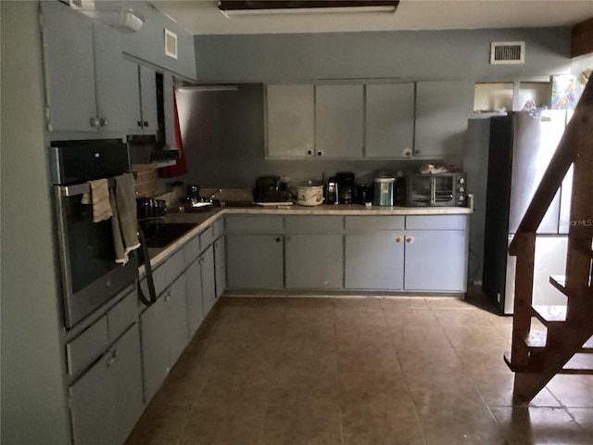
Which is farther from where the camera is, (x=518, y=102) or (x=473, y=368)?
(x=518, y=102)

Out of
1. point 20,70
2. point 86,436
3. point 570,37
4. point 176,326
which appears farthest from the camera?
point 570,37

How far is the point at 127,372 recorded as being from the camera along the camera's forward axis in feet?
8.49

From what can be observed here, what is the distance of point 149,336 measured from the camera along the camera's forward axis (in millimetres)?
2902

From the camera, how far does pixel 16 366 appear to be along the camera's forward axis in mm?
2027

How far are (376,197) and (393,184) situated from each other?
0.20 m

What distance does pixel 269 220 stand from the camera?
16.0 feet

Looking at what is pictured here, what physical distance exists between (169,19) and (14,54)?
2593mm

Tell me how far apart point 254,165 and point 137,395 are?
2.99 meters

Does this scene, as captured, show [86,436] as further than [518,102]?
No

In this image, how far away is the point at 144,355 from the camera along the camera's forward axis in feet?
9.27

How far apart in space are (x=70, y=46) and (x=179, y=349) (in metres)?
2.12

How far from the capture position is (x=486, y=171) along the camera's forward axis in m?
5.07

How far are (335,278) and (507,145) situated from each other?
194cm

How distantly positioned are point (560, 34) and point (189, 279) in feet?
13.0

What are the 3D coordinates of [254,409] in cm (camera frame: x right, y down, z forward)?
(-25, 112, 305)

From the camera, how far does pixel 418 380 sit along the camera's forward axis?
3379 mm

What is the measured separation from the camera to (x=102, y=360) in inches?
90.4

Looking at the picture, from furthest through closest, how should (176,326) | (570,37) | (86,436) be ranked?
1. (570,37)
2. (176,326)
3. (86,436)

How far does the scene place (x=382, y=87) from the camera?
4.80 meters

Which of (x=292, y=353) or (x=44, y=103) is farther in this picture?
(x=292, y=353)

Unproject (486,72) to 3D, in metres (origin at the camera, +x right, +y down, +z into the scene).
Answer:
(1.77, -1.39, 4.76)

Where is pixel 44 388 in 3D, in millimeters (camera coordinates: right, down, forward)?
(-992, 656, 2014)
